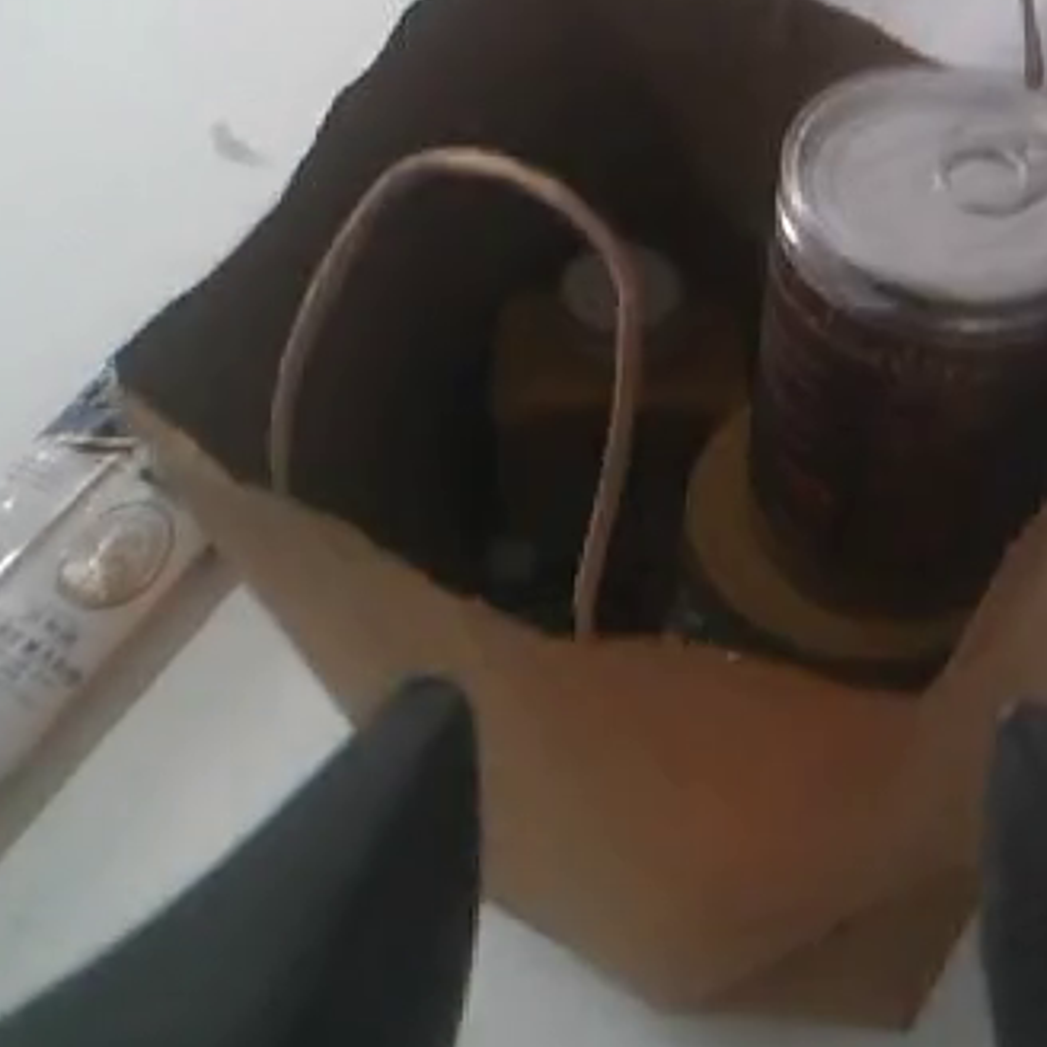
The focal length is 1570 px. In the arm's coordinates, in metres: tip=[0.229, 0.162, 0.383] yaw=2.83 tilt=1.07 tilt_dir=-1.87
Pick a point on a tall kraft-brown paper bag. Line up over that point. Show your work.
Tall kraft-brown paper bag: at (681, 812)
Spot straight below the gripper: below the image
Gap right in the image: about -0.013 m
Gap up in the image: about 0.095 m
Image right, in the arm's axes = (cos(yaw), sin(yaw)) = (cos(2.83), sin(2.83)) = (-0.952, 0.307)
Image up, in the arm's axes = (-sin(yaw), cos(yaw)) = (-0.307, -0.952)
Move = gap right * image right + gap up * image up = -0.013 * (-0.952, 0.307) + 0.095 * (-0.307, -0.952) = (-0.017, -0.094) m
Target = tip + move = (0.229, 0.162) + (-0.017, -0.094) = (0.212, 0.068) m
Length of the move = sqrt((-0.017)^2 + (-0.094)^2) = 0.096 m
Lined up already (within 0.02 m)? 0.096 >= 0.02, so no
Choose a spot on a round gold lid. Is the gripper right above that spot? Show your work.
Round gold lid: at (735, 531)
Spot straight below the gripper: below the image
Gap right in the image: about -0.002 m
Gap up in the image: about 0.185 m
Image right, in the arm's axes = (cos(yaw), sin(yaw)) = (cos(2.83), sin(2.83)) = (-0.952, 0.307)
Image up, in the arm's axes = (-sin(yaw), cos(yaw)) = (-0.307, -0.952)
Move = gap right * image right + gap up * image up = -0.002 * (-0.952, 0.307) + 0.185 * (-0.307, -0.952) = (-0.055, -0.177) m
Target = tip + move = (0.229, 0.162) + (-0.055, -0.177) = (0.174, -0.015) m
Length of the move = sqrt((-0.055)^2 + (-0.177)^2) = 0.185 m
Lined up (within 0.02 m)? 0.185 >= 0.02, so no
